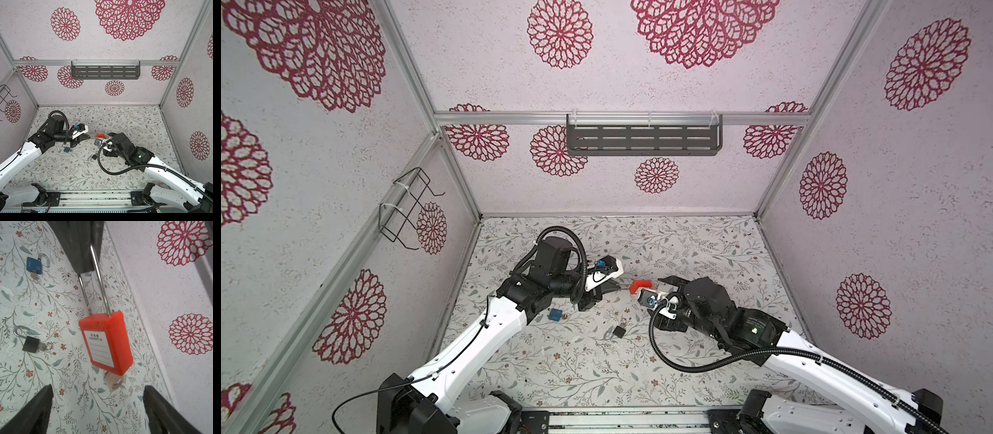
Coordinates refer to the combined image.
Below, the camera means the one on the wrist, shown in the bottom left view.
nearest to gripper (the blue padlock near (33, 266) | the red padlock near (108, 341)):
the red padlock
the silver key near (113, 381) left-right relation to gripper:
right
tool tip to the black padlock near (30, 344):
0.240 m
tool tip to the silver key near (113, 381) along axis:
0.207 m
